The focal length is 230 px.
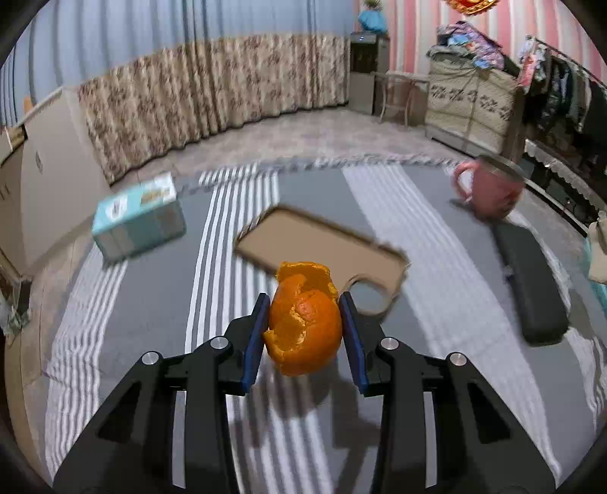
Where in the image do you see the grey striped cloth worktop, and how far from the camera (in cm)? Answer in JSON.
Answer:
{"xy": [151, 304], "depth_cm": 16.9}

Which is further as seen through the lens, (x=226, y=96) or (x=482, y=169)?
(x=226, y=96)

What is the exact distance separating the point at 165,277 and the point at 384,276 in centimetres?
19.6

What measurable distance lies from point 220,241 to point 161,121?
78.26 inches

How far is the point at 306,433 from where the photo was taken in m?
0.104

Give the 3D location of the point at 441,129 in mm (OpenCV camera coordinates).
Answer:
(1222, -1006, 1655)

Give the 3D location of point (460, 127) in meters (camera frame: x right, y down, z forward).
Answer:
(1.324, -0.969, 1.477)

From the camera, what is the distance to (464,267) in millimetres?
188

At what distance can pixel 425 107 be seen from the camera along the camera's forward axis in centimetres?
188.8

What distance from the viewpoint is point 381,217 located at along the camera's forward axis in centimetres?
24.1

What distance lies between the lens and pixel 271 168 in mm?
321

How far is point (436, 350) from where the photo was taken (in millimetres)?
136

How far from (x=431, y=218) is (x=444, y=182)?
108 mm

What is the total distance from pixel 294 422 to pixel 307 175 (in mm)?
277

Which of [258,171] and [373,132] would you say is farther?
[373,132]

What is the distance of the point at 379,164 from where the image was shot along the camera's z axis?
12.83 inches

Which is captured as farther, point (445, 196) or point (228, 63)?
point (228, 63)

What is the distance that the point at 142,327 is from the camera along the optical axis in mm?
152
